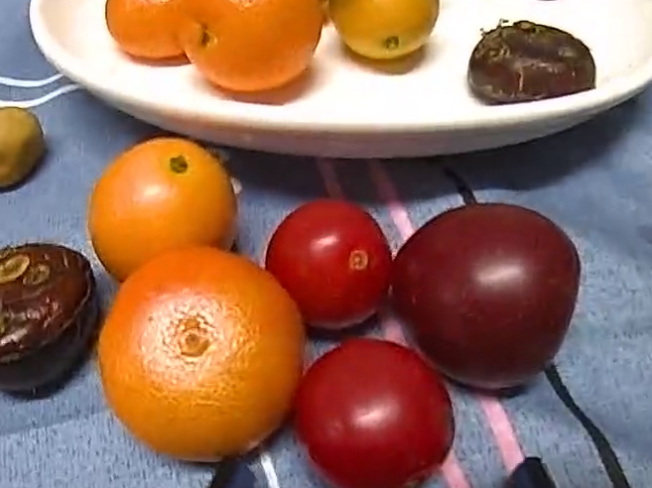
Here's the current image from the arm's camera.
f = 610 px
Prompt: Should a gripper that must stay clear of the red tomato @ 374,415 avoid moving right from the dark brown fruit @ 21,316, as seen by the camera?
Response: yes

Prompt: If a cloth were dragged sideways across the view toward the left, which would be the final one it met, the red tomato @ 374,415 or the small yellow fruit @ 4,142?
Response: the small yellow fruit

Prompt: Would the white plate @ 638,12 be right of centre in a horizontally flipped copy of this image?
Response: no

Prompt: Which image direction, left or right, takes a centred tool toward the white plate @ 638,12?
Response: right

Prompt: Suppose the wrist-camera picture is spun 180 degrees. Of the red tomato @ 374,415 or the small yellow fruit @ 4,142, which ends up closer to the image's top?
Response: the red tomato

